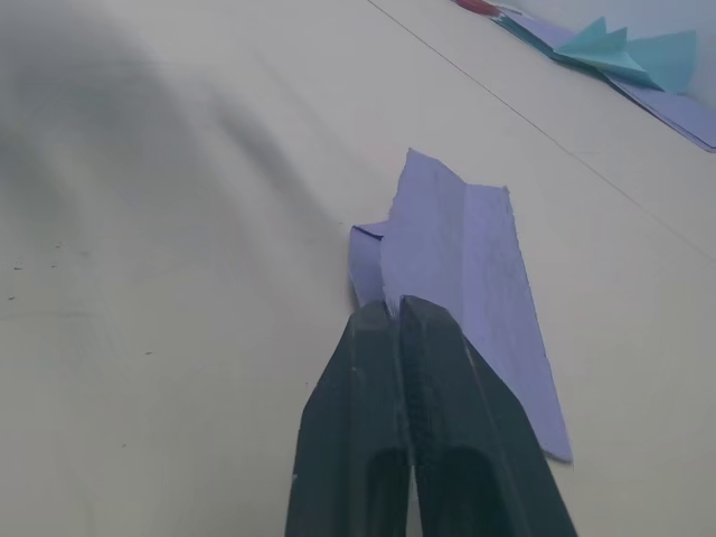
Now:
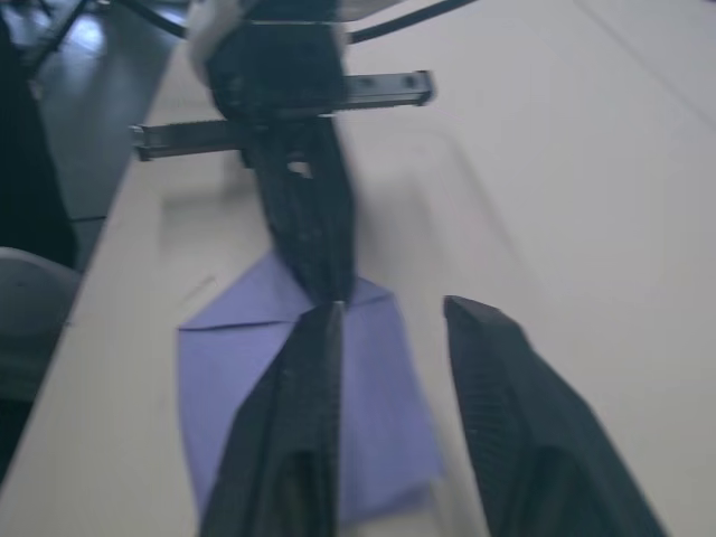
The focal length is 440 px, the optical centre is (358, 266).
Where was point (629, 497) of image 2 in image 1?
on the gripper
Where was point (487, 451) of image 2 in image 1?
on the gripper
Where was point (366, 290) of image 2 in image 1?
moved
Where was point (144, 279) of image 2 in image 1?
out of view
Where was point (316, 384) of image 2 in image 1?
on the gripper
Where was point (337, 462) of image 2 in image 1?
on the gripper
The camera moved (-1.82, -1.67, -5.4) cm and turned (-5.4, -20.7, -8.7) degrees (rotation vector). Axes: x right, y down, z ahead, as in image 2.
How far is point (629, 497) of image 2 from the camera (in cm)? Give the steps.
Match in image 1: it moves with the camera, so can't triangulate
Depth by eye ≈ 5.5 cm
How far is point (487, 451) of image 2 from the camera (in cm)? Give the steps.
Match in image 1: it moves with the camera, so can't triangulate
Depth by eye ≈ 7.3 cm
